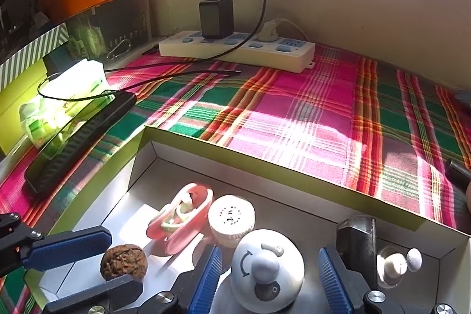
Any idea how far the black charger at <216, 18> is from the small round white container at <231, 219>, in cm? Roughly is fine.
around 32 cm

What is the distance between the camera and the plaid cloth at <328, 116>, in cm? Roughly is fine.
around 23 cm

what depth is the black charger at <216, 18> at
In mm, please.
around 286 mm

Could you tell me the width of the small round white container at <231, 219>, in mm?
around 28 mm

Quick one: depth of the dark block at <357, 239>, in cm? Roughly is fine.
around 12 cm

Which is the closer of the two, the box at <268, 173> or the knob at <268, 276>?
the knob

